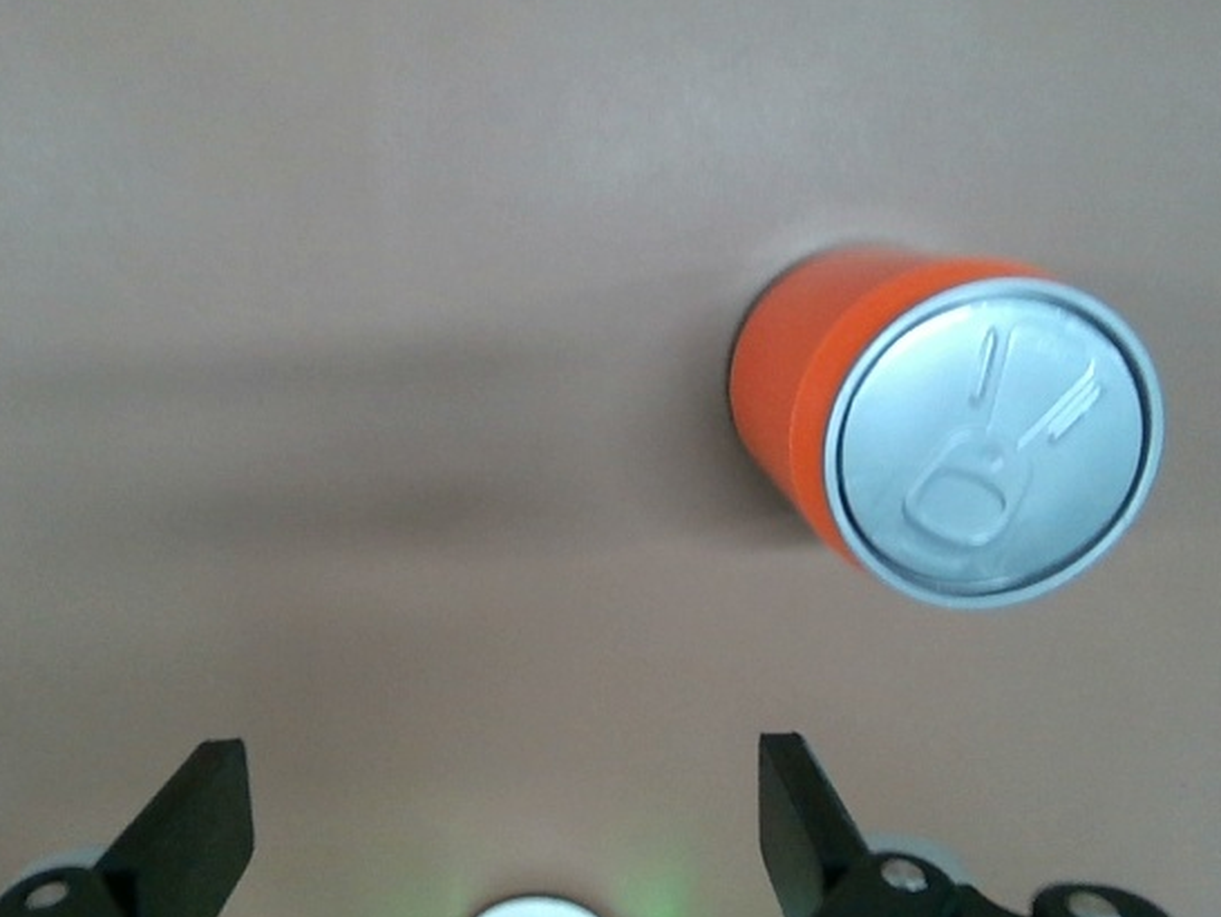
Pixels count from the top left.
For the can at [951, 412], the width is 165 mm.
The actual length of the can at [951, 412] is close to 252 mm.
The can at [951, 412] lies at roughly 415 mm from the camera.
